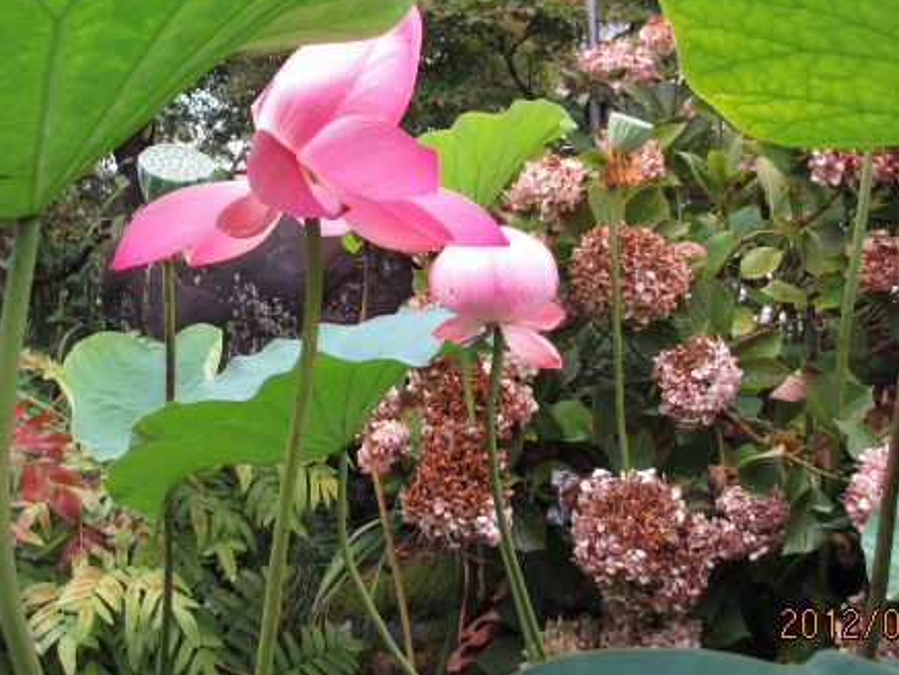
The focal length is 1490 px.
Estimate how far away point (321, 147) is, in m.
0.818
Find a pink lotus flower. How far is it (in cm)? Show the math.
Location: (324, 165)
Opposite edges: (110, 264), (410, 136)
Apparent size = sqrt((410 - 110)**2 + (264 - 136)**2) = 326 px
True size ~ 18.3 cm
Depth = focal length * true size / apparent size = 1490 * 18.3 / 326 = 83.6 cm
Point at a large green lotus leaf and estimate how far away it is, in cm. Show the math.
Location: (268, 404)
Opposite edges: (108, 482), (445, 317)
Apparent size = sqrt((445 - 108)**2 + (482 - 317)**2) = 375 px
True size ~ 27.3 cm
Depth = focal length * true size / apparent size = 1490 * 27.3 / 375 = 108.5 cm
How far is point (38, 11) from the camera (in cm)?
71.1
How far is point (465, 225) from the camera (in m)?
0.846
